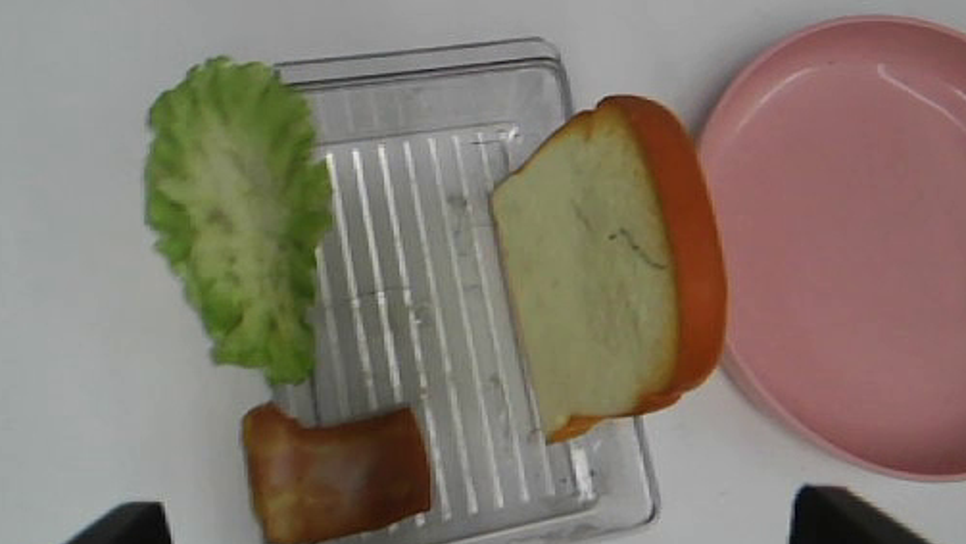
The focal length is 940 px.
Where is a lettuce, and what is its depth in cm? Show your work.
Pixel: (237, 191)
Edges: (238, 64), (238, 364)
Size in pixels = 364 − 64 = 300 px
Real size ≈ 10.5 cm
Distance from the camera = focal length × real size / size in pixels = 940 × 10.5 / 300 = 32.9 cm
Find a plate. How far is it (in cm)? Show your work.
Pixel: (903, 181)
Edges: (896, 18), (896, 473)
Size in pixels = 473 − 18 = 455 px
Real size ≈ 20.7 cm
Distance from the camera = focal length × real size / size in pixels = 940 × 20.7 / 455 = 42.8 cm
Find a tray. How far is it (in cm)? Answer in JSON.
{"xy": [425, 127], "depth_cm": 41.3}
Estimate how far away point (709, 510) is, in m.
0.405
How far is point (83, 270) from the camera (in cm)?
37.3
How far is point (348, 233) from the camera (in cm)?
39.8
